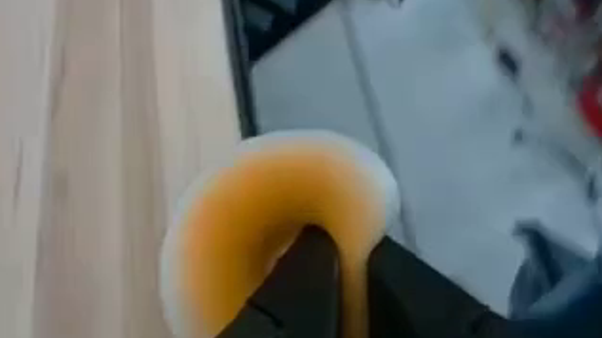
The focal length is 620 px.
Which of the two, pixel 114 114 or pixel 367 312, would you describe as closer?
pixel 367 312

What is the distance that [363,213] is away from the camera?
10.4 cm

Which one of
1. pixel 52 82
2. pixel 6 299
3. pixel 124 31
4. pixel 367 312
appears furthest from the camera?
pixel 124 31

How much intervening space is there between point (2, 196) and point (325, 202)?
21.9 cm

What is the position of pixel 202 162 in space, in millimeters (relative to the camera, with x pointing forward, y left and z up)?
(383, 62, 4)

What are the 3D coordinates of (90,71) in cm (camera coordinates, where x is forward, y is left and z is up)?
(34.9, 12.1, 5.6)

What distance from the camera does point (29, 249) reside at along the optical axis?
275 millimetres

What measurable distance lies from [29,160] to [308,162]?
0.750 feet

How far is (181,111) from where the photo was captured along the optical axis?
1.284ft

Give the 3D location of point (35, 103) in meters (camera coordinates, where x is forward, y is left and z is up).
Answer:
(0.312, 0.136, 0.034)

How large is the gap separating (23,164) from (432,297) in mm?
260

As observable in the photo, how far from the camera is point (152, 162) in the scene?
13.93 inches

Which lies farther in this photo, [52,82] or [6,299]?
[52,82]

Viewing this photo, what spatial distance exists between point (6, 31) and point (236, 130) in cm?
15.9

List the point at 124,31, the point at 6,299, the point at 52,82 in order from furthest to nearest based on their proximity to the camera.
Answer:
the point at 124,31
the point at 52,82
the point at 6,299

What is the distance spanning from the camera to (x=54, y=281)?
277 millimetres

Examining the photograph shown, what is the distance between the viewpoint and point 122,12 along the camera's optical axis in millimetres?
393

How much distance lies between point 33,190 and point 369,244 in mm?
235

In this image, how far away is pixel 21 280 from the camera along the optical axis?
266 millimetres

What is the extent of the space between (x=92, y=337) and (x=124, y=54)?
177 mm

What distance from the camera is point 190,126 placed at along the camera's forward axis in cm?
39.1

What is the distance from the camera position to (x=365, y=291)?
94mm
